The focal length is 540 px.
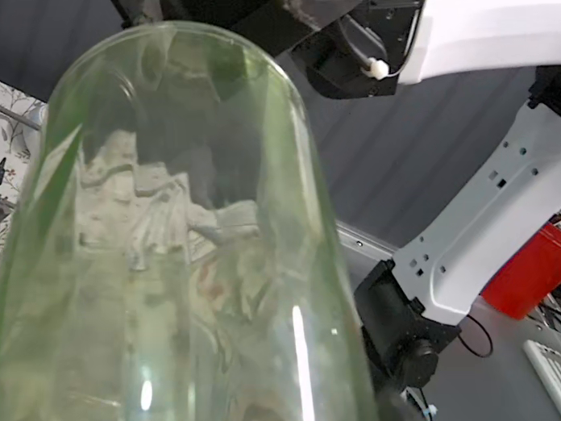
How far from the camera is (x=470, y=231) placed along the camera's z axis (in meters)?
0.515

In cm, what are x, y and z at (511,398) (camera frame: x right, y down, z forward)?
(28.2, 21.5, 82.4)

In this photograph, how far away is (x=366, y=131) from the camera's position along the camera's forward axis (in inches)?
32.91

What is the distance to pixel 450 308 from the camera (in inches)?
21.61

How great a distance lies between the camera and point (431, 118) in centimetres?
83.3

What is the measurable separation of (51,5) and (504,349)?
794 millimetres

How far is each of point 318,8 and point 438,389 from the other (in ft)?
2.129

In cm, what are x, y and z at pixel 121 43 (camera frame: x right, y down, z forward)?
(-3.6, -3.5, 11.4)

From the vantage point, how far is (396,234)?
0.949 m

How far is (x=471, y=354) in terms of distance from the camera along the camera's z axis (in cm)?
85.0

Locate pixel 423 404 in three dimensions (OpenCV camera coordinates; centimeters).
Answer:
(15.1, 19.8, 70.8)

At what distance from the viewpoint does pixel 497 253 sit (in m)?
0.521

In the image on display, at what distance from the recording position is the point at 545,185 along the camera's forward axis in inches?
18.98

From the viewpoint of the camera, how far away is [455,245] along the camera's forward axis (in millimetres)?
522

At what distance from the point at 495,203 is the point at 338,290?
1.426ft
